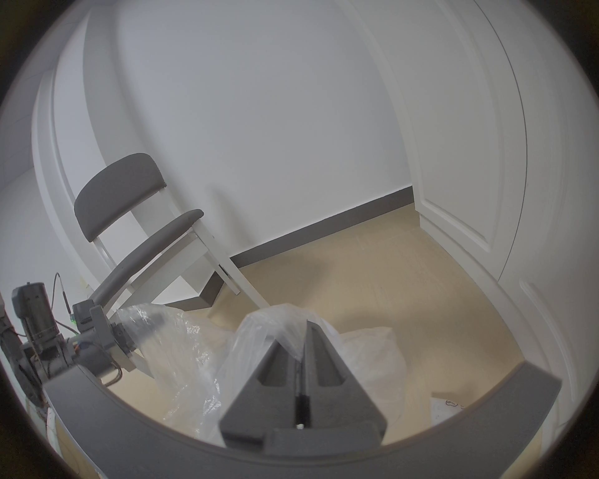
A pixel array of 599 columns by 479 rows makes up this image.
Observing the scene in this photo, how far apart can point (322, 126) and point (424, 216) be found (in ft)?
1.766

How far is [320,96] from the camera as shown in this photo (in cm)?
51.2

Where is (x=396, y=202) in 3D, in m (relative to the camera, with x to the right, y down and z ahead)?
(0.492, -0.189, 0.725)

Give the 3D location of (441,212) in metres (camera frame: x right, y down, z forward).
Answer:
(0.422, -0.080, 0.377)

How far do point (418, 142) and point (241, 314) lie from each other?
873 millimetres

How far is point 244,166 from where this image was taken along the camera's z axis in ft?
2.214

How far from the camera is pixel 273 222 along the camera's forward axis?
0.816 metres

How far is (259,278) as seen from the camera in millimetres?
794

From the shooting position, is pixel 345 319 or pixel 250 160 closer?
pixel 345 319

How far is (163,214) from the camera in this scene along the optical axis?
657 mm

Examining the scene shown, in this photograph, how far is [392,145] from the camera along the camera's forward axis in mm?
594

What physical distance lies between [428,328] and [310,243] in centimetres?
64.7

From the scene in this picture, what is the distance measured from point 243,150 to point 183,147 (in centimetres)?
32.7

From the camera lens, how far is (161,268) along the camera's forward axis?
0.260 m

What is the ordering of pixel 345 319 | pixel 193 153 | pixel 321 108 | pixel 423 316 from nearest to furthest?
pixel 423 316 → pixel 345 319 → pixel 321 108 → pixel 193 153

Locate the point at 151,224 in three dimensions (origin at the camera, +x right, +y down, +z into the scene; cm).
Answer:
(-68.5, -7.0, 58.0)

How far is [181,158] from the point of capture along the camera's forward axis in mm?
643

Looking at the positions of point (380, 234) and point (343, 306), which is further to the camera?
point (380, 234)

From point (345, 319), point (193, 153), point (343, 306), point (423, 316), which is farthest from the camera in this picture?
point (193, 153)

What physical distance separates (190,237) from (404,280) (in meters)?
0.585

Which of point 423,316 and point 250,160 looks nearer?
point 423,316

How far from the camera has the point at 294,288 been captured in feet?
2.058

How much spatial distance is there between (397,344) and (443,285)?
0.214 metres
